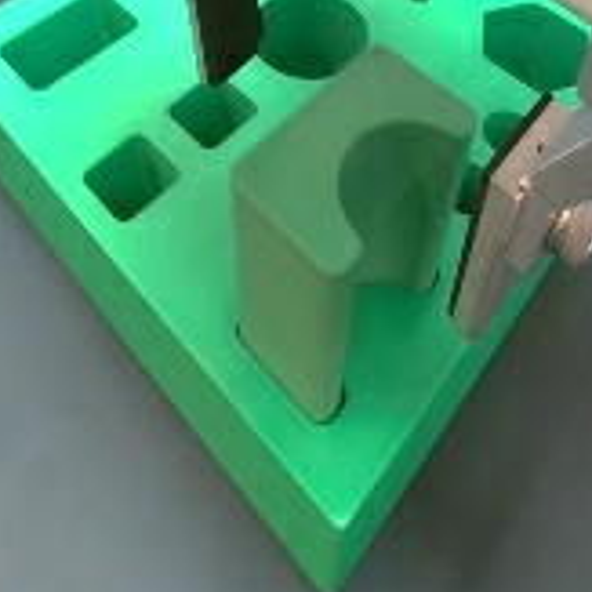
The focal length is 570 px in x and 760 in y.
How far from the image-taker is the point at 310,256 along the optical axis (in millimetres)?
125

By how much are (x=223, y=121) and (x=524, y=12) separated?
153mm

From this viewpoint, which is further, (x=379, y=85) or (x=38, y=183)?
(x=38, y=183)

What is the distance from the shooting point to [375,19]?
10.00 inches

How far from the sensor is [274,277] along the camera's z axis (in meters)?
0.141

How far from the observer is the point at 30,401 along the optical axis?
0.709 ft

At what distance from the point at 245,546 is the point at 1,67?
0.173m

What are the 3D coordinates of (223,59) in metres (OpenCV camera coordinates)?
(-0.022, -0.054, 0.173)

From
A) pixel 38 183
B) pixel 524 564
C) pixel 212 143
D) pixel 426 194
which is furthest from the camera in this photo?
pixel 212 143

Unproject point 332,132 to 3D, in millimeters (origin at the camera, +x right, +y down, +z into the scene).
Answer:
(9, -31, 142)

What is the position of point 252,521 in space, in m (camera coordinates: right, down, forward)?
(-0.015, 0.058, 0.196)

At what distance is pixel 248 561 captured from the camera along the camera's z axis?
0.190m

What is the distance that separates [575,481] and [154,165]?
18.1 cm

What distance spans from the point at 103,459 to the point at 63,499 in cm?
1.6

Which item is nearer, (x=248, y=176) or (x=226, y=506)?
(x=248, y=176)

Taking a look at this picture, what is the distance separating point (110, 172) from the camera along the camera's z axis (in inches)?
8.34

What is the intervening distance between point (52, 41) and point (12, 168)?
5.2 cm

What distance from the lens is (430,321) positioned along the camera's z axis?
0.177m

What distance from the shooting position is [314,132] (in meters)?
0.142

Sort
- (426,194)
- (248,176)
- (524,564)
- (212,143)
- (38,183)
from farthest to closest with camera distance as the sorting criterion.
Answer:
(212,143) > (38,183) > (524,564) > (426,194) > (248,176)

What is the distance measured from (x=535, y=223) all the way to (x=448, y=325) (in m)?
0.066

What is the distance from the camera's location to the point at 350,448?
0.157m

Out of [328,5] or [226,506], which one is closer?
[226,506]
